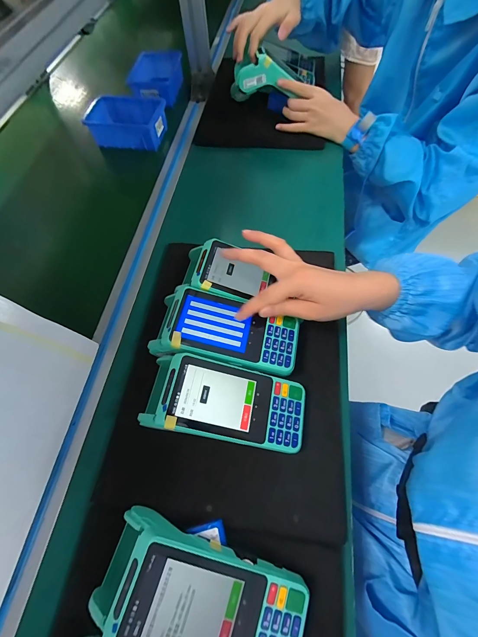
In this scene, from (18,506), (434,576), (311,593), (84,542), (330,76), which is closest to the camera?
(434,576)

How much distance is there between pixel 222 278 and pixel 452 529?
30.2 centimetres

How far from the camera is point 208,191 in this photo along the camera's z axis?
22.26 inches

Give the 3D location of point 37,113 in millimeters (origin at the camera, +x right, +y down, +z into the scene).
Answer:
(-497, -505, 712)

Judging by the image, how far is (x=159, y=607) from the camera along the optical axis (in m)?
0.217

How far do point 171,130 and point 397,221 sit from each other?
54.5 centimetres

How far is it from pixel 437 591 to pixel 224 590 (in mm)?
154

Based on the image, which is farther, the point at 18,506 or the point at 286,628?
the point at 18,506

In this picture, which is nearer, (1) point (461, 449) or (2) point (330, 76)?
(1) point (461, 449)

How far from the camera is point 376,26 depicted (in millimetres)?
648

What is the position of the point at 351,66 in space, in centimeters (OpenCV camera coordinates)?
(44.3, -99.4, 113.8)

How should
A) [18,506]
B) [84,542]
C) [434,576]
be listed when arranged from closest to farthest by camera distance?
[434,576]
[84,542]
[18,506]

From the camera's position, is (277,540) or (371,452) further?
(371,452)

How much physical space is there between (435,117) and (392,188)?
0.429 ft

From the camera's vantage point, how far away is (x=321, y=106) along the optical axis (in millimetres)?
519

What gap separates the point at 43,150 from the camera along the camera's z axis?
0.737 m

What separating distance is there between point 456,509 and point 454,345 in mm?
230

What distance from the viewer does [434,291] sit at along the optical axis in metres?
0.306

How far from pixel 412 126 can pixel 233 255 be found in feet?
1.589

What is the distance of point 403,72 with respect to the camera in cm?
58.7

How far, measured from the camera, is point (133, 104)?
1.878 ft

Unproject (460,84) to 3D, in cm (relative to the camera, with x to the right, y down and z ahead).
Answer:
(35.1, -37.1, 45.7)

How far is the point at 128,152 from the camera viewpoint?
1.903 feet
